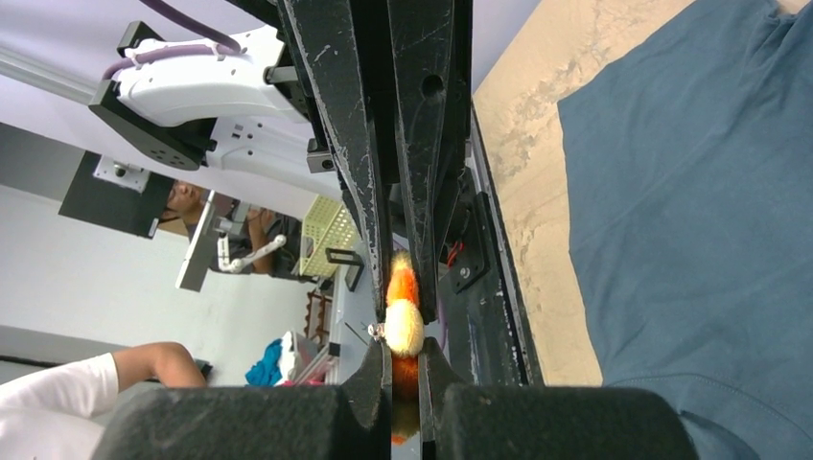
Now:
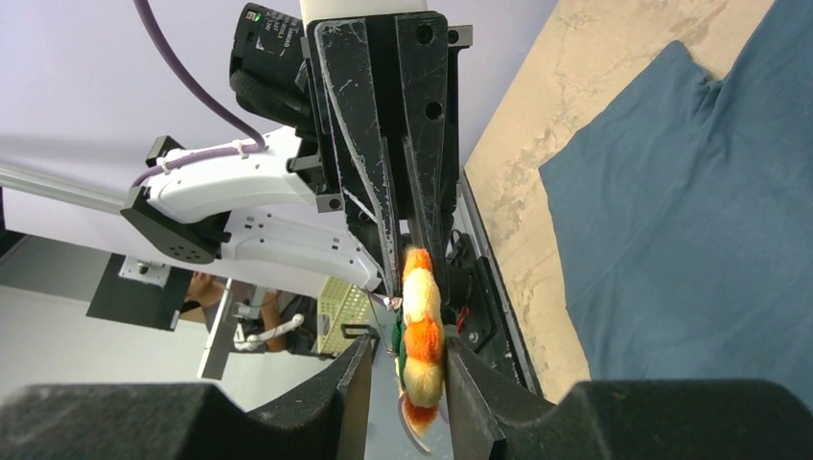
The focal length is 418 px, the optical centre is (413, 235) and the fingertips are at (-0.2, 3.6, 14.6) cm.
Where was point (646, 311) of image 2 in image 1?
[657, 262]
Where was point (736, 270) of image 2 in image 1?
[767, 228]
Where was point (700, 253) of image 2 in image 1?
[728, 207]
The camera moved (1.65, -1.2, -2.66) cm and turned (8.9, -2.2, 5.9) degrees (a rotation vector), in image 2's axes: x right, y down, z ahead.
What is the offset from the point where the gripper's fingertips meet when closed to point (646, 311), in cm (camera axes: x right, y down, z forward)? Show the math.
In image 1: (657, 262)
Lens distortion: small
Without the rotation = (657, 262) rotated by (-8.9, 2.2, -5.9) degrees = (689, 302)
Parallax in x = 689 - 646 = 43 px
Pixels from centre = 689 - 413 = 276 px
Depth = (focal length * move right - pixels from centre * move ahead) / parallax = (418 * 1.65 - 276 * (-2.66)) / 43 = (689.7 - (-734.16)) / 43 = 1423.86 / 43 = 33.1 cm
Right of the camera ~ 18.7 cm
Down from the camera ~ 6.1 cm
Offset = (right, down, depth) - fingertips = (18.7, 6.1, 33.1) - (-0.2, 3.6, 14.6) = (18.9, 2.5, 18.5) cm
Between the fingers? no
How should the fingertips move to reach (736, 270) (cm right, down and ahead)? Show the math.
In image 1: (767, 228)
Lens distortion: small
Without the rotation = (767, 228) rotated by (-8.9, 2.2, -5.9) degrees = (797, 255)
Parallax in x = 797 - 736 = 61 px
Pixels from centre = 797 - 413 = 384 px
Depth = (focal length * move right - pixels from centre * move ahead) / parallax = (418 * 1.65 - 384 * (-2.66)) / 61 = (689.7 - (-1021.44)) / 61 = 1711.14 / 61 = 28.1 cm
Right of the camera ~ 22.1 cm
Down from the camera ~ 2.4 cm
Offset = (right, down, depth) - fingertips = (22.1, 2.4, 28.1) - (-0.2, 3.6, 14.6) = (22.3, -1.2, 13.5) cm
Between the fingers? no
